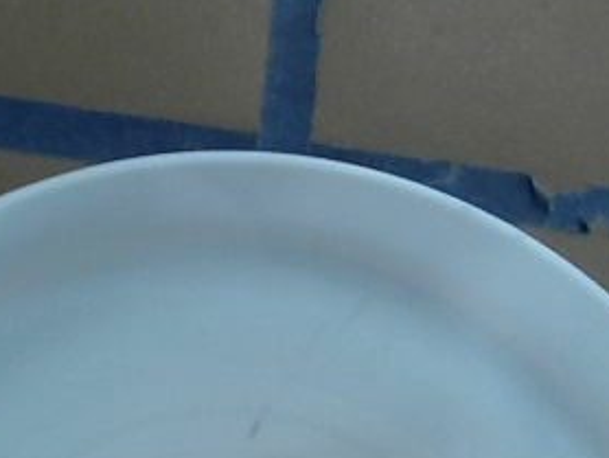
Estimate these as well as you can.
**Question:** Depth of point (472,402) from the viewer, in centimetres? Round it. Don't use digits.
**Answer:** Eighteen centimetres.

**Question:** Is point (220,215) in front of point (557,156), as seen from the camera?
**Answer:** Yes.

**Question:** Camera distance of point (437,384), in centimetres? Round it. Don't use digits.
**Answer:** Eighteen centimetres.

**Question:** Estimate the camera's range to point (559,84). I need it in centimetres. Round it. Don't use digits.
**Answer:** Twenty centimetres.

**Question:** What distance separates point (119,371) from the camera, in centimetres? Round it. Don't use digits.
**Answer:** Seventeen centimetres.

